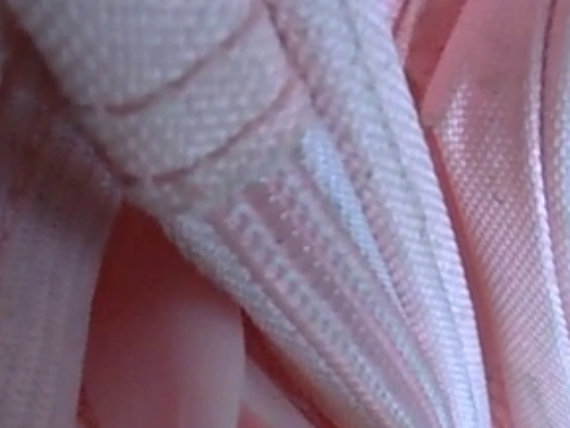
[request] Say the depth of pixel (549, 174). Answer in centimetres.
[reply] 8.9
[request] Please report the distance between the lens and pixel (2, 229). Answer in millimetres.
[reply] 61
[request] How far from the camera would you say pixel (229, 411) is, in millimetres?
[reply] 65
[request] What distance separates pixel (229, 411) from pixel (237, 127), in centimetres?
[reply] 2.3
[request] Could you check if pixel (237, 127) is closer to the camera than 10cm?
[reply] Yes.
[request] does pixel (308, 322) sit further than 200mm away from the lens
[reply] No.
